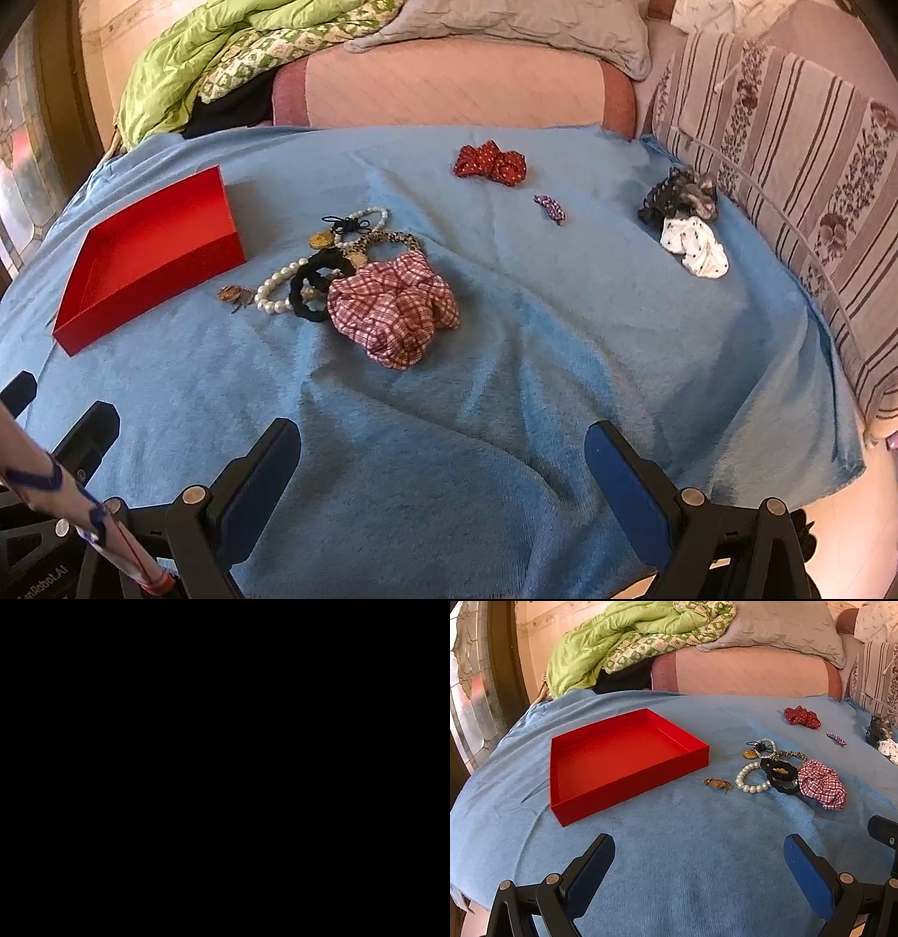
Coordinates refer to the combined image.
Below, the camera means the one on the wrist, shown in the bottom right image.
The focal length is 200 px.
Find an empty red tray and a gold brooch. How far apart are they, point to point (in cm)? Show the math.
Empty red tray: at (623, 758), depth ≈ 32.7 cm
Gold brooch: at (718, 783), depth ≈ 27.0 cm
Gap in the image plane ≈ 16.1 cm
Depth gap = 32.7 - 27.0 = 5.7 cm
Distance = √(gap in the image plane² + depth gap²) = √(16.1² + 5.7²) = 17.1 cm
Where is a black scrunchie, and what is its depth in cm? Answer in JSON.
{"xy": [781, 775], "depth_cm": 26.7}
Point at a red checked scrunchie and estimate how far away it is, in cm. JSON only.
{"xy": [825, 784], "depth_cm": 22.0}
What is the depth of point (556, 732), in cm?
41.0
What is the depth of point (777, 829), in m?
0.21
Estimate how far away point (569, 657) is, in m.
0.57
